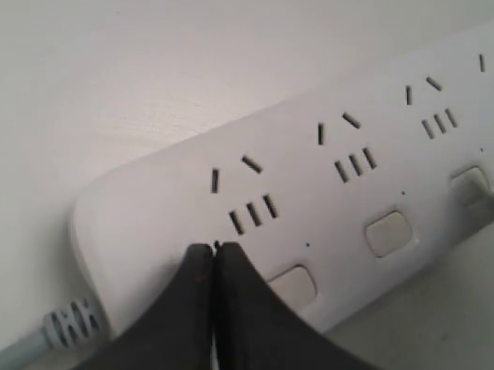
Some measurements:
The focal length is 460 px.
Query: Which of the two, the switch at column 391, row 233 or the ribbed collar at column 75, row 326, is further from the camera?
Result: The switch
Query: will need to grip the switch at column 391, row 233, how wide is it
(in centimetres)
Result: 1.2cm
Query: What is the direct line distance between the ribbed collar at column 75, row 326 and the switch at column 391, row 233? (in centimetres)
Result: 10.8cm
